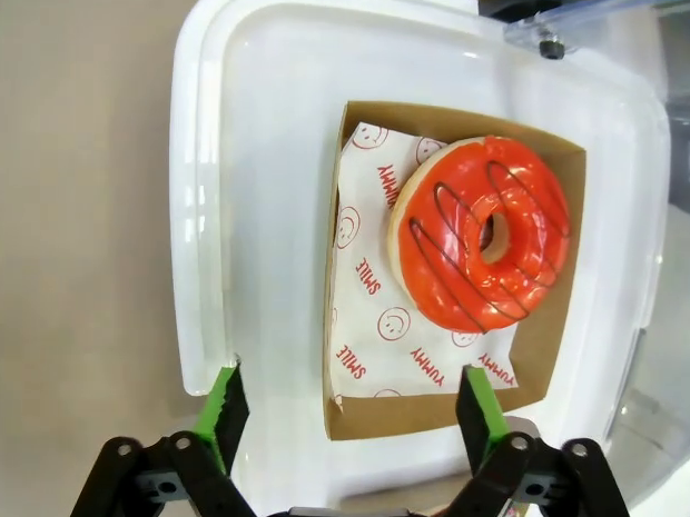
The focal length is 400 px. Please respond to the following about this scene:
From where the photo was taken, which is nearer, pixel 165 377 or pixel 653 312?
pixel 165 377

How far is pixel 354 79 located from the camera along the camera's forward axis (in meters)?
0.165

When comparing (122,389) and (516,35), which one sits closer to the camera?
(516,35)

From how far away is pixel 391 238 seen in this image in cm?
17.3

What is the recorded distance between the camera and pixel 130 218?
0.160 meters

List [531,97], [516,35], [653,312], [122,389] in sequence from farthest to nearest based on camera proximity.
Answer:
[653,312] → [531,97] → [122,389] → [516,35]

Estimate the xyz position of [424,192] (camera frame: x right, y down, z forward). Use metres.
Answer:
(0.032, -0.027, 0.159)

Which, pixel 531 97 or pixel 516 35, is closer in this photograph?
pixel 516 35

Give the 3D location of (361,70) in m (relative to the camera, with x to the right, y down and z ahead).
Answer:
(0.007, -0.083, 0.164)

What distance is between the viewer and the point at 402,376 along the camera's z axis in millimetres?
206

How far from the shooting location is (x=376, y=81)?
16.8 cm

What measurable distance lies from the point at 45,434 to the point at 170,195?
0.159 meters

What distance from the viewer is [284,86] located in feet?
0.514

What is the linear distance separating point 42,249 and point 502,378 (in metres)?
0.252

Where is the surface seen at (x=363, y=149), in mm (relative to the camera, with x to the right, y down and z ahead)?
(7, -44, 159)

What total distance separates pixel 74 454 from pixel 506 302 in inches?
9.57

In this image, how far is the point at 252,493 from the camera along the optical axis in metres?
0.193

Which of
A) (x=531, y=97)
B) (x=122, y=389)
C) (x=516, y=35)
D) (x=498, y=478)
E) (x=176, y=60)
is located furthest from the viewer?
(x=531, y=97)

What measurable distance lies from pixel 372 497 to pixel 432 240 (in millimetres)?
165

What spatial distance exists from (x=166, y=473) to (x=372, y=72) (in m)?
0.170

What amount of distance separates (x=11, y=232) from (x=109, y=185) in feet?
0.190

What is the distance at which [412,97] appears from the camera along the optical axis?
0.575 ft

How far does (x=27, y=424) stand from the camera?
15.9 centimetres
